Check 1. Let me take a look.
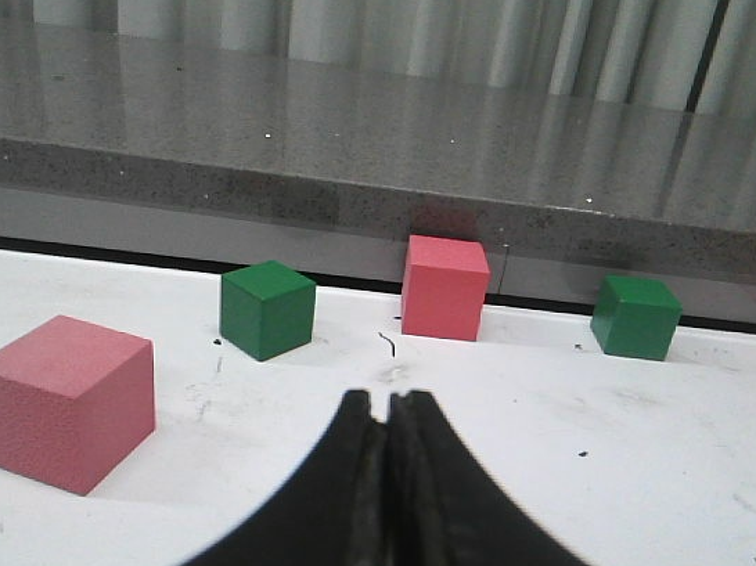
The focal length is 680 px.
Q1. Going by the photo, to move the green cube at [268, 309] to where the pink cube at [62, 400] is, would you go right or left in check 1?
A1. Left.

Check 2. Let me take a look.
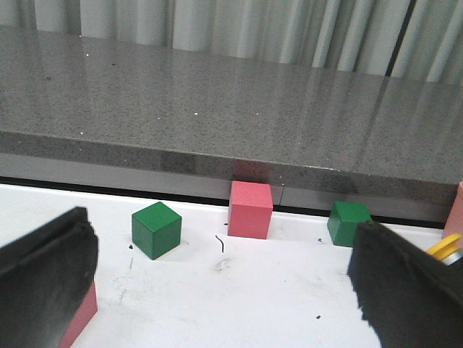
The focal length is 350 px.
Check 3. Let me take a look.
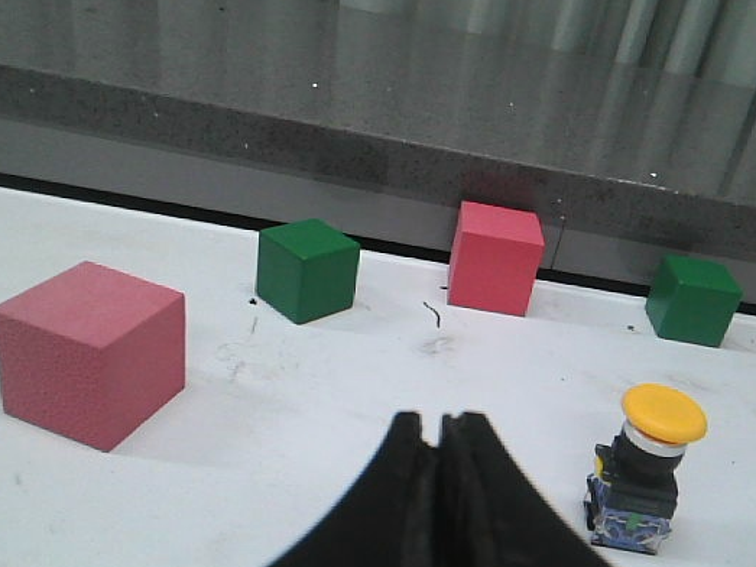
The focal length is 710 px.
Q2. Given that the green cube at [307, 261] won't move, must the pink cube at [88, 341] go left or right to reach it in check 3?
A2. Right.

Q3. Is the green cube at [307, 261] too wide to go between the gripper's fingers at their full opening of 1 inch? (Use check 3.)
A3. Yes.

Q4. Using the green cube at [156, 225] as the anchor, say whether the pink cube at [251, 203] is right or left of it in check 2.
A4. Right.

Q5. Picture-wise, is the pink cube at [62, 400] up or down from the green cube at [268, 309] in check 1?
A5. Down.

